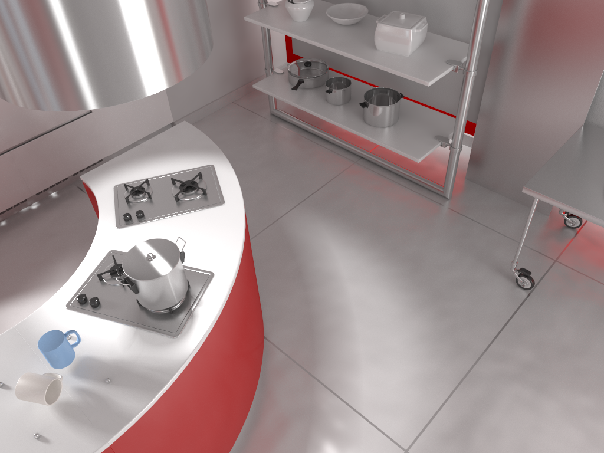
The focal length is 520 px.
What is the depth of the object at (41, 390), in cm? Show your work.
Edge pixels: (15, 388), (61, 387)
Real size ≈ 14.0 cm
Size in pixels = √((61 − 15)² + (388 − 387)²) = 46 px
Distance = focal length × real size / size in pixels = 520 × 14.0 / 46 = 158.3 cm
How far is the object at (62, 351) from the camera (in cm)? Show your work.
Edge pixels: (38, 342), (79, 342)
Real size ≈ 13.2 cm
Size in pixels = 79 − 38 = 41 px
Distance = focal length × real size / size in pixels = 520 × 13.2 / 41 = 167.4 cm
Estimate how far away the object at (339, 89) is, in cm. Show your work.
Edge pixels: (338, 76), (338, 105)
Real size ≈ 20.3 cm
Size in pixels = 105 − 76 = 29 px
Distance = focal length × real size / size in pixels = 520 × 20.3 / 29 = 364.0 cm
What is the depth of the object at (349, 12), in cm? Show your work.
Edge pixels: (326, 12), (368, 12)
Real size ≈ 27.2 cm
Size in pixels = 368 − 326 = 42 px
Distance = focal length × real size / size in pixels = 520 × 27.2 / 42 = 336.8 cm
